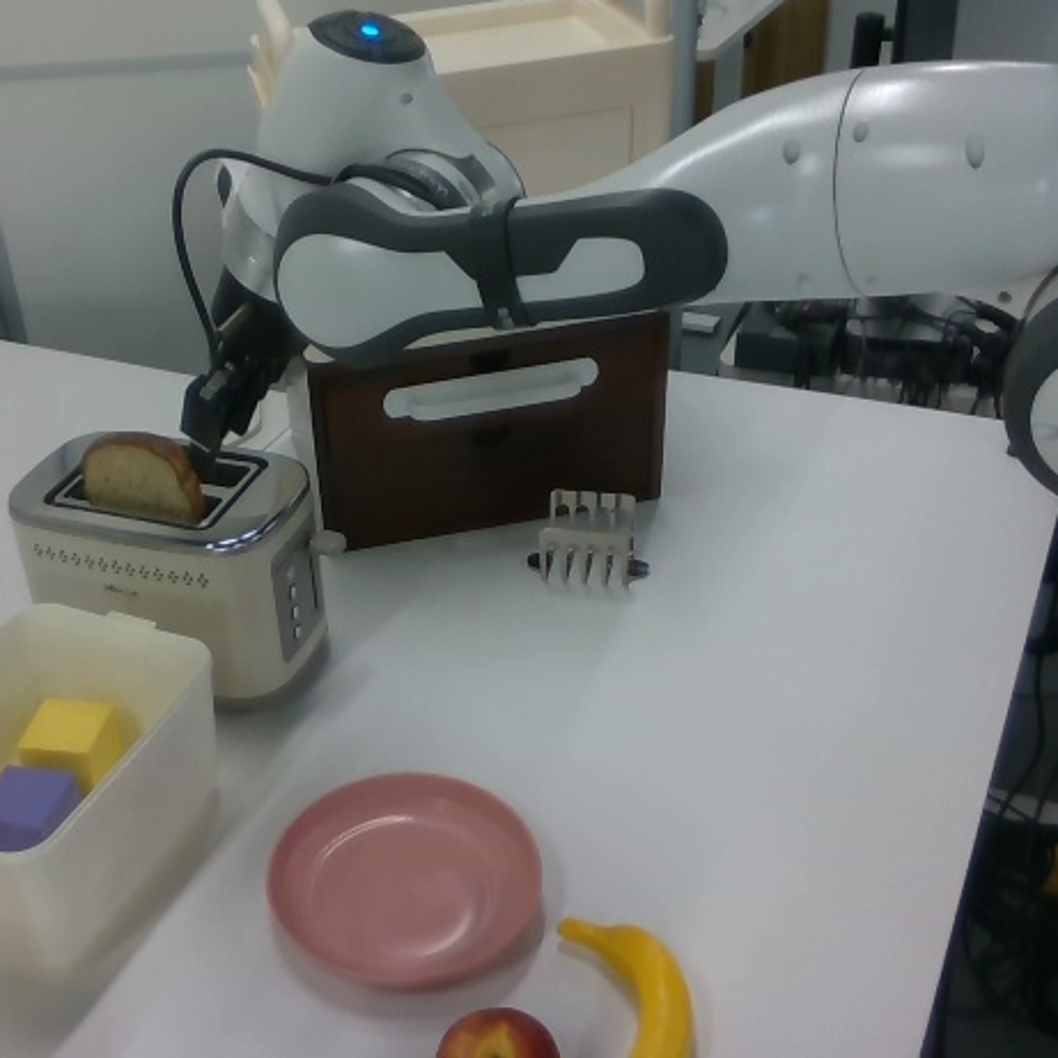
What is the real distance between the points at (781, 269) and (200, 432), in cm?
45.0
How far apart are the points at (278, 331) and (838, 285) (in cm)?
38.4
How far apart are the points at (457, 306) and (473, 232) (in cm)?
4.2
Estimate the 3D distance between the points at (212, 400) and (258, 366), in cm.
4.9
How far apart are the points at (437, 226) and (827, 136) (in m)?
0.19
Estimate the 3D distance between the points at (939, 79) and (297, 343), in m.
0.45
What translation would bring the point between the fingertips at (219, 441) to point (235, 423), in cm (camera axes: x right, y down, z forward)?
1.1, -1.5, 1.5
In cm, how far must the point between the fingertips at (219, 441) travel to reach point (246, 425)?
2.6
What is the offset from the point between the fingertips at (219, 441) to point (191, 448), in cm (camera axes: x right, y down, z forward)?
-1.7, 0.7, -3.6
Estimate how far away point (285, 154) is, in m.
0.84
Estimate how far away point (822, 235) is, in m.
0.66
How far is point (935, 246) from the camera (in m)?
0.64
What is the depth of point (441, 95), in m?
0.82
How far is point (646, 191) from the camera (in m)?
0.68
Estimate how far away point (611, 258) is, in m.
0.69
